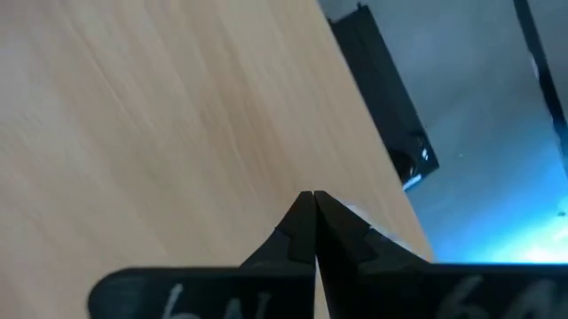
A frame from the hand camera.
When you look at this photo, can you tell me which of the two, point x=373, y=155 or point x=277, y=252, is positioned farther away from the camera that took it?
Point x=373, y=155.
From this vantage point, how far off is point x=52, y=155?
Approximately 13.5 centimetres.
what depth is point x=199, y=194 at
Approximately 15.1 centimetres.
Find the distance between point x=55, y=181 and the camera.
Approximately 13.7 centimetres.
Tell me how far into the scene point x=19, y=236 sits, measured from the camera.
Approximately 13.8 centimetres.
